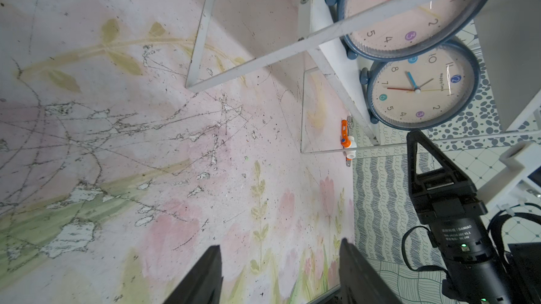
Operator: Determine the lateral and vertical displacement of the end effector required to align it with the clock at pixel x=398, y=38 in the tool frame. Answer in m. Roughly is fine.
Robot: The gripper should go 0.12 metres to the right and 0.08 metres up.
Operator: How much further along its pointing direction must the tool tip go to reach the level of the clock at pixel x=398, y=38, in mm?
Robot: Still 178 millimetres.
